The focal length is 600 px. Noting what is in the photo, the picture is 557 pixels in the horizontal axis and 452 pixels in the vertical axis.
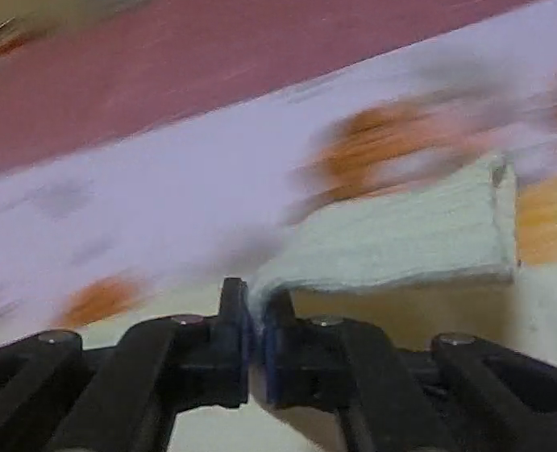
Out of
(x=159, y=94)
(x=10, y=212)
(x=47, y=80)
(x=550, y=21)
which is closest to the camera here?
(x=550, y=21)

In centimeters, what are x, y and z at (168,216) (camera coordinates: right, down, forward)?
(-7.3, -0.6, 39.7)

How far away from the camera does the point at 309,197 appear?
36.0 centimetres

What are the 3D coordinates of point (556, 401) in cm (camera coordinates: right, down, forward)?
(3.9, 2.6, 7.7)

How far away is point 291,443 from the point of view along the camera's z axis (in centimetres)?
21.1

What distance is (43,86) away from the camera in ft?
5.185

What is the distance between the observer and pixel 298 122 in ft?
1.399

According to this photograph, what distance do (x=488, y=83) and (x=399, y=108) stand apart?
64 millimetres

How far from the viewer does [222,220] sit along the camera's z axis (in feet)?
1.225

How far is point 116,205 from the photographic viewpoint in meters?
0.427

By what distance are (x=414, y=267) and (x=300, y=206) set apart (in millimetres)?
216

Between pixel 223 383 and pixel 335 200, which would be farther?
pixel 335 200

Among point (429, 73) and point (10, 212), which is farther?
point (10, 212)

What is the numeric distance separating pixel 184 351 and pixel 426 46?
15.53 inches

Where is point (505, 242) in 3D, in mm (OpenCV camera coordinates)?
(56, 5, 142)

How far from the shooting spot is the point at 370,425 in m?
0.070

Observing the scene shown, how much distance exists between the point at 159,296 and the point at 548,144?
238 mm

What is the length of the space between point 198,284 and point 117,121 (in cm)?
91.8

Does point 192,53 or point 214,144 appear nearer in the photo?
point 214,144

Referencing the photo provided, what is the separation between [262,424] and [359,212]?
0.111 metres

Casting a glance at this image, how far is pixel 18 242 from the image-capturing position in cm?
43.5

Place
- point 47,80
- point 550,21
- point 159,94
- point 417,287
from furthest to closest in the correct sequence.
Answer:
1. point 47,80
2. point 159,94
3. point 550,21
4. point 417,287

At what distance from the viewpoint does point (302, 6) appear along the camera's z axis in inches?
50.45
